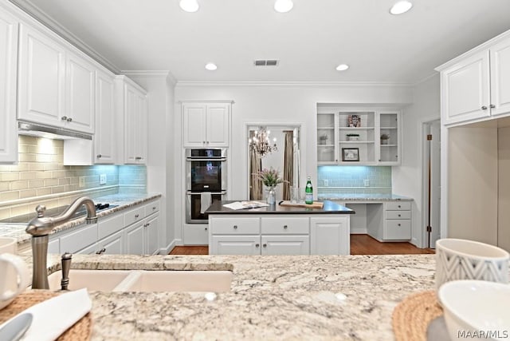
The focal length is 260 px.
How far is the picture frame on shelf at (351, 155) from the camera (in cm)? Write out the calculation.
Endpoints: (341, 154), (359, 154)
True size ≈ 32.6 cm
Size in the image = 359 - 341 = 18 px
Distance = focal length × true size / size in the image = 260 × 32.6 / 18 = 470.9 cm
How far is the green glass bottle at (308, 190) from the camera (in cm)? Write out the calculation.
Endpoints: (309, 176), (309, 204)
True size ≈ 31.7 cm
Size in the image = 204 - 176 = 28 px
Distance = focal length × true size / size in the image = 260 × 31.7 / 28 = 294.4 cm
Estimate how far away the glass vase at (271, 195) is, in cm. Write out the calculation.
Endpoints: (270, 186), (271, 206)
True size ≈ 23.2 cm
Size in the image = √((271 - 270)² + (206 - 186)²) = 20 px
Distance = focal length × true size / size in the image = 260 × 23.2 / 20 = 301.6 cm
